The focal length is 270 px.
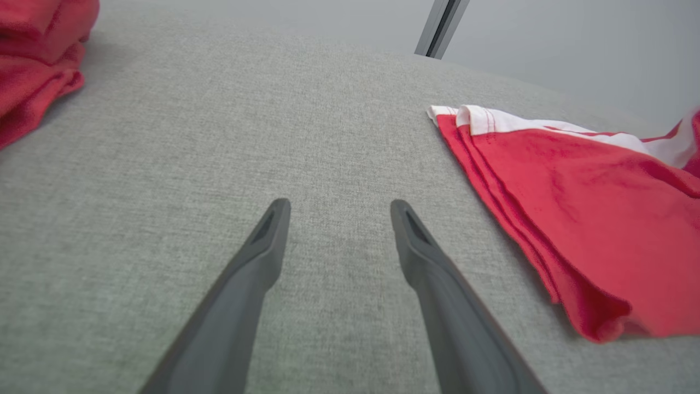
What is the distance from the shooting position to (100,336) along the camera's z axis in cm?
8.6

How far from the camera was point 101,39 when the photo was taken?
0.200 metres

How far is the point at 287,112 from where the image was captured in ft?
0.588

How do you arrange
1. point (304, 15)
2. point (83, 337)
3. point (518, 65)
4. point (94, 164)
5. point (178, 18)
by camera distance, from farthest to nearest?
point (518, 65) > point (304, 15) > point (178, 18) > point (94, 164) > point (83, 337)

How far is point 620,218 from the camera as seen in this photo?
0.156 m

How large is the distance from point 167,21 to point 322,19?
1.282 feet

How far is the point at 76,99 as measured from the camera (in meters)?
0.151

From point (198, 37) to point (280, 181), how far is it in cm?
18.5

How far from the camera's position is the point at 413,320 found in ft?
0.361

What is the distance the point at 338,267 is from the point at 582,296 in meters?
0.120

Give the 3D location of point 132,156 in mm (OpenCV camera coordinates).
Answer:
(-110, -17, 133)

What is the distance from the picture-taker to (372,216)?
0.138 metres

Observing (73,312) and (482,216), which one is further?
(482,216)

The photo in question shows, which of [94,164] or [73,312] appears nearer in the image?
[73,312]

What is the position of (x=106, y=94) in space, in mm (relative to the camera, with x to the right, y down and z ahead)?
(-149, -58, 159)

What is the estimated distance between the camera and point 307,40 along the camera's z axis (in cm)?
26.2

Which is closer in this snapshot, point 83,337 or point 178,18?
point 83,337

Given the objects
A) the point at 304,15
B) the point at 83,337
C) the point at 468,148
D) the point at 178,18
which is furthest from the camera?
the point at 304,15

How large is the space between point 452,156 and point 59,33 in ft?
0.805

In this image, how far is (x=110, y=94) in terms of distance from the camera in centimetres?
15.9

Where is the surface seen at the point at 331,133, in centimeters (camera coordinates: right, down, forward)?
(-1.1, -3.6, 17.3)

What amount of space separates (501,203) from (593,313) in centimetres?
6.5

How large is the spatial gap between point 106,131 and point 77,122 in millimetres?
19
